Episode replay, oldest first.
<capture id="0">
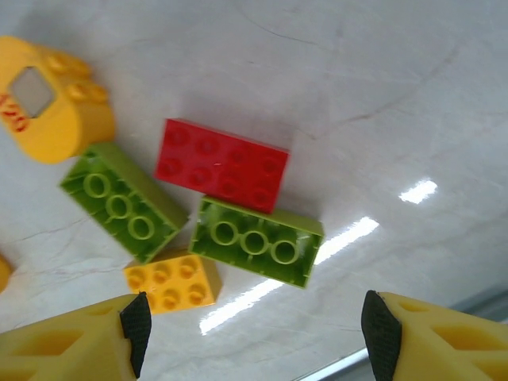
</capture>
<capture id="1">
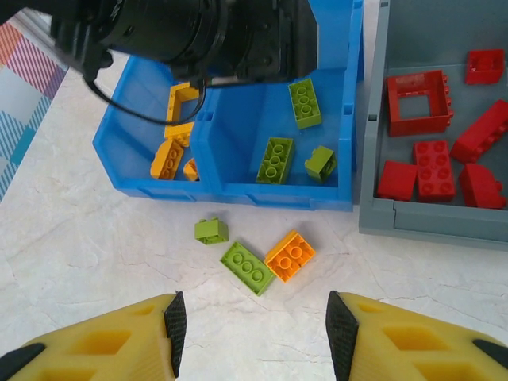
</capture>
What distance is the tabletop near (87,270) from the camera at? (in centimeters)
Depth: 44.6 centimetres.
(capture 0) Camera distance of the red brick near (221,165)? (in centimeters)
It's roughly 15.4 centimetres from the lens.
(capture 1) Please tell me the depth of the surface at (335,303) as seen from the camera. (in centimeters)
Roughly 8.4 centimetres from the viewpoint.
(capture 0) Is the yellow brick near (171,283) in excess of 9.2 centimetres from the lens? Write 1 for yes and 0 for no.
1
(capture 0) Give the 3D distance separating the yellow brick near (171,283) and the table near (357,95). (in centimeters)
Just about 14.0 centimetres.
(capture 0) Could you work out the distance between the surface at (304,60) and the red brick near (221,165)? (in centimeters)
My estimate is 6.7 centimetres.
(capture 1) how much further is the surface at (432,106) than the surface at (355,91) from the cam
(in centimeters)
By about 8.0 centimetres.
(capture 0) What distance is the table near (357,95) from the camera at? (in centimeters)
About 15.4 centimetres from the camera.
